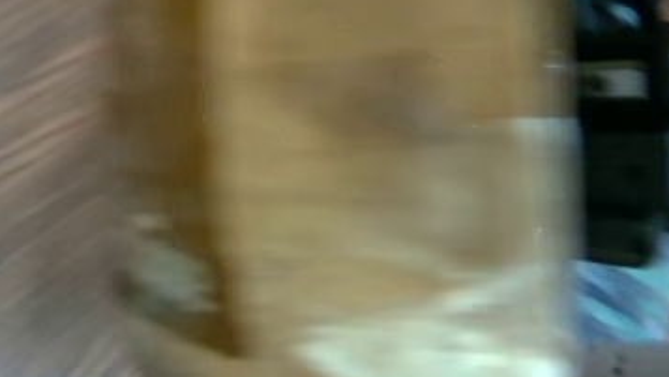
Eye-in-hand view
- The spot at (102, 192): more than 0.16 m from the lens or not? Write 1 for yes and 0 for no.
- 1
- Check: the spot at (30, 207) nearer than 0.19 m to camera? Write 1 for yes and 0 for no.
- 0
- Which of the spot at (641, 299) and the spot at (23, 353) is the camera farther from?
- The spot at (641, 299)
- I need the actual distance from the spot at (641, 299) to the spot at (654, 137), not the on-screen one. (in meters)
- 0.958 m
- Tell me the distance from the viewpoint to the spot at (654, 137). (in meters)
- 0.184 m
